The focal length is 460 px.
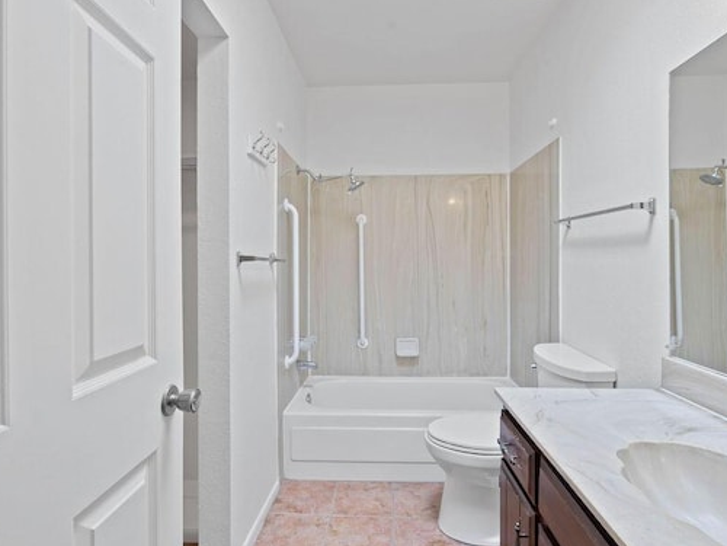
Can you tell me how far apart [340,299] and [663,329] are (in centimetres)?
230

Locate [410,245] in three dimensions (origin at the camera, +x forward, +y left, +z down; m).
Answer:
(3.47, -0.36, -0.21)

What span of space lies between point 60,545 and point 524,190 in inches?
117

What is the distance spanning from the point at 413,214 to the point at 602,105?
1.69 meters

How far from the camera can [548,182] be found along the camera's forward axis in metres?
2.57

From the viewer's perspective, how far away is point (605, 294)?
6.18 ft

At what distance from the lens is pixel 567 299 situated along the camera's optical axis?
230cm

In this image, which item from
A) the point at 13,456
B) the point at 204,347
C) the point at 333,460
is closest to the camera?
the point at 13,456

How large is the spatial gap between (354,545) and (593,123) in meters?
2.12

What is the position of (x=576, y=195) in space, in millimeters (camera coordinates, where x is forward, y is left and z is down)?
(2197, -1015, -366)

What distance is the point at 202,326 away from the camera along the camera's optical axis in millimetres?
1757

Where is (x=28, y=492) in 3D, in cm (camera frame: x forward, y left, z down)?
(54, 39, 25)

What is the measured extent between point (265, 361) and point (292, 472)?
84 cm

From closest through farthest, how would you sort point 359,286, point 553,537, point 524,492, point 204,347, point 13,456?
1. point 13,456
2. point 553,537
3. point 524,492
4. point 204,347
5. point 359,286

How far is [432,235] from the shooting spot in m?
3.47

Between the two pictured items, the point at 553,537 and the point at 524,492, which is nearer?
the point at 553,537

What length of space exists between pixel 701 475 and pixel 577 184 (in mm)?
1492

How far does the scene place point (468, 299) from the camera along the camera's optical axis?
345cm

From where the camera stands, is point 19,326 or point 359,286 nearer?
point 19,326

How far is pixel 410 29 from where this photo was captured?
264 cm

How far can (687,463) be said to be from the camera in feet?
3.31

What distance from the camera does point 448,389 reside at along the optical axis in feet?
10.7

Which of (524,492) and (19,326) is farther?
(524,492)
